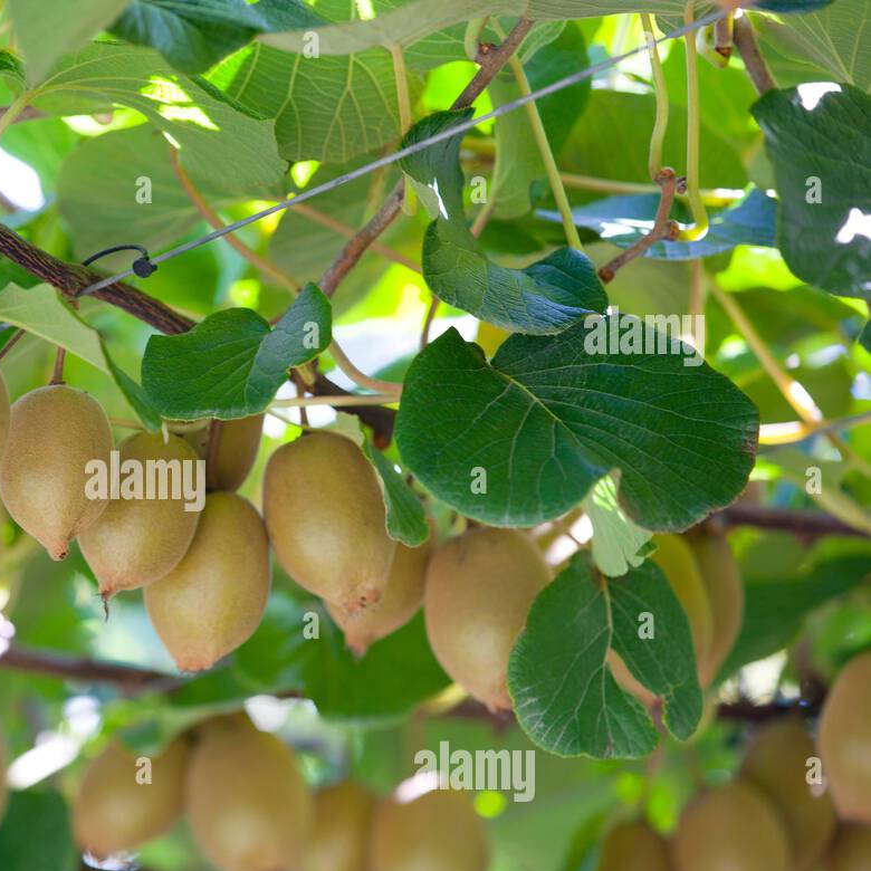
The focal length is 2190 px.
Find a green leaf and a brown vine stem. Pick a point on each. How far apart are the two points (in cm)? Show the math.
Green leaf: pixel (575, 426), depth: about 70.8 cm
Brown vine stem: pixel (400, 191), depth: about 73.3 cm
Offset across the image: about 9.7 cm
Depth offset = 73.3 - 70.8 = 2.5 cm
Distance = sqrt(offset across the image^2 + depth offset^2) = sqrt(9.7^2 + 2.5^2) = 10.0 cm
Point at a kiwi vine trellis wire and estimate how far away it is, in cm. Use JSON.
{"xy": [404, 154], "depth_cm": 71.8}
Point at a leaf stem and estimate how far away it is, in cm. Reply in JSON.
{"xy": [546, 155], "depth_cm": 78.7}
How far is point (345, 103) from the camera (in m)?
0.80
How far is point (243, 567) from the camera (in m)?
0.76
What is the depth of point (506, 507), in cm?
67.7
